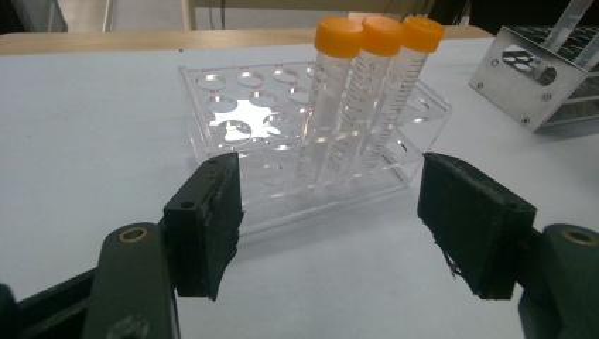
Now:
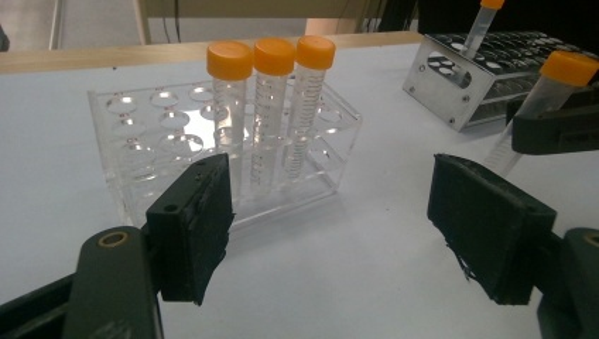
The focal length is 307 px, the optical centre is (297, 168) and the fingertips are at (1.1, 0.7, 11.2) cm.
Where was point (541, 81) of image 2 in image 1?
out of view
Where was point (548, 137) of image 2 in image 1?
out of view
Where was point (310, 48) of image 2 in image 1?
[417, 28]
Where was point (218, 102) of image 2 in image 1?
[319, 81]
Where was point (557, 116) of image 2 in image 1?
out of view
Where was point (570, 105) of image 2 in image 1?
out of view
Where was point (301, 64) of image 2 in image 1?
[406, 45]
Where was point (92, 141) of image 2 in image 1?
[171, 119]
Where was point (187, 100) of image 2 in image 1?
[271, 81]
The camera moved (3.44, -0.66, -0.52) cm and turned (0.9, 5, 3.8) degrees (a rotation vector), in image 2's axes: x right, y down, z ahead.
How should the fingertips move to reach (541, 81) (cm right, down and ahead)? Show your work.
Same point in image 1: out of view, so can't triangulate
Depth by eye ≈ 15.4 cm
Right of the camera ≈ 12.4 cm
Down from the camera ≈ -4.4 cm
From the fingertips = (right, down, depth) - fingertips = (12.4, -4.4, 15.4) - (1.1, 0.7, 11.2) = (11.3, -5.1, 4.2) cm
Between the fingers? no
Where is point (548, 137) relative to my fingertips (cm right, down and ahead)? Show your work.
Same point in image 1: out of view, so can't triangulate
Depth by eye ≈ 15.5 cm
Right of the camera = (x - centre x) * depth / focal length = (548 - 297) * 15.5 / 307 = 12.7 cm
Down from the camera = (y - centre y) * depth / focal length = (137 - 168) * 15.5 / 307 = -1.6 cm
From the fingertips = (right, down, depth) - fingertips = (12.7, -1.6, 15.5) - (1.1, 0.7, 11.2) = (11.6, -2.3, 4.3) cm
Between the fingers? no
